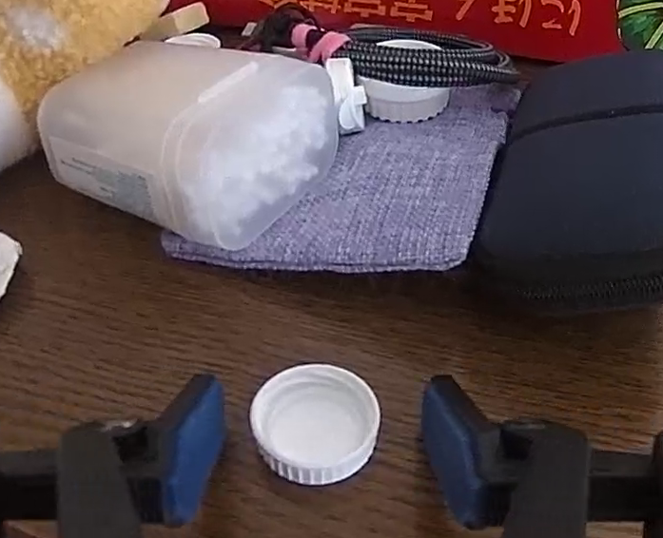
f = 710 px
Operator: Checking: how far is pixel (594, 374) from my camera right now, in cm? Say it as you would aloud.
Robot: Eighteen centimetres.
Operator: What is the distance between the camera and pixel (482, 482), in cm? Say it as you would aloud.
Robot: Ten centimetres.
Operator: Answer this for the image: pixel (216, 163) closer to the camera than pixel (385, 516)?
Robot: No.
